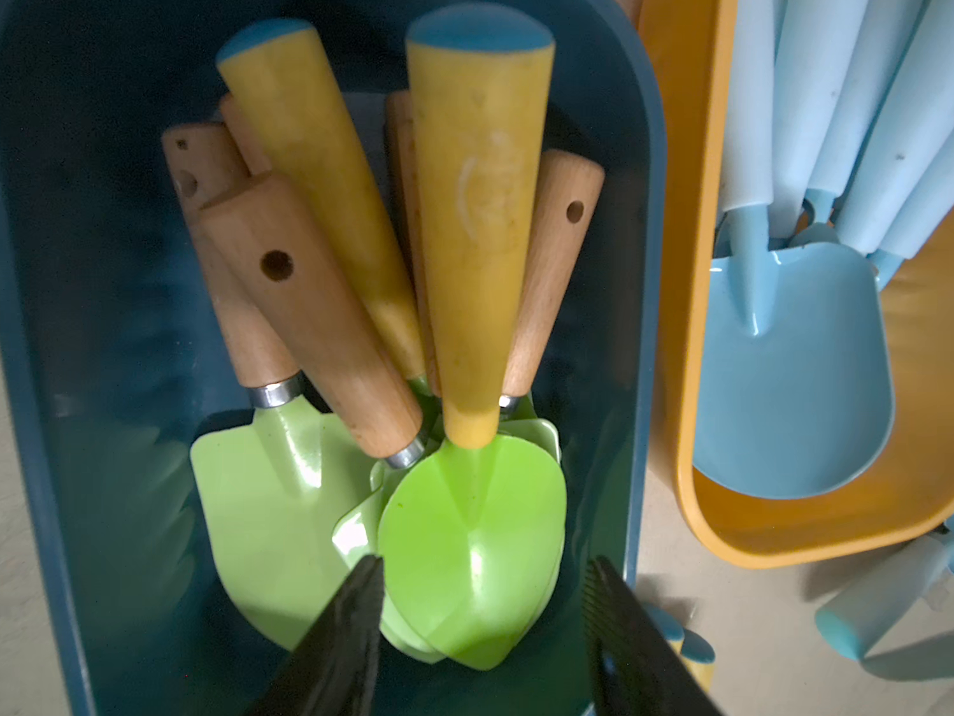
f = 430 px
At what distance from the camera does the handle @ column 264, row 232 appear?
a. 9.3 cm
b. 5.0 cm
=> a
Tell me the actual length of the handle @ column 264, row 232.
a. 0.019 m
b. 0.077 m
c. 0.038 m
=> b
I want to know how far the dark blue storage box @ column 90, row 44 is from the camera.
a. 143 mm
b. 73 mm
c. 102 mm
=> c
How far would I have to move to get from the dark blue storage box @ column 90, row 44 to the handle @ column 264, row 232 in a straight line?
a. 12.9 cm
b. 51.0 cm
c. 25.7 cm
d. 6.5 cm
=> d
